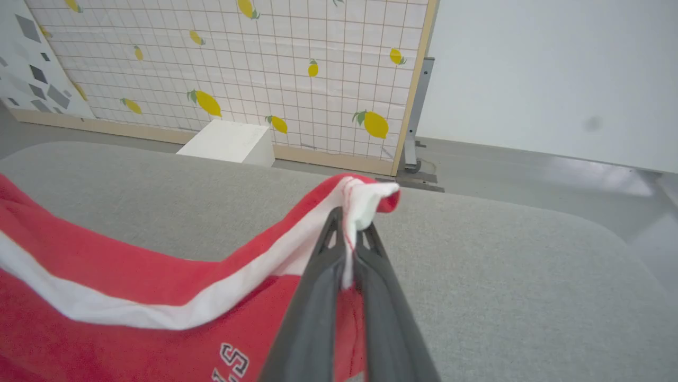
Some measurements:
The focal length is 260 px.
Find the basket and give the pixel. No basket in view, so I can't say.
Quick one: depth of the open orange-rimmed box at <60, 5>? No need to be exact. I can't spot any open orange-rimmed box.
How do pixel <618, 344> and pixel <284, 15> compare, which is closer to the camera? Pixel <618, 344>
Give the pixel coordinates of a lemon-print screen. <265, 63>
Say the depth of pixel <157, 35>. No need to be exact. 765 mm
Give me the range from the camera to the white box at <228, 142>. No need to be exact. 838 mm
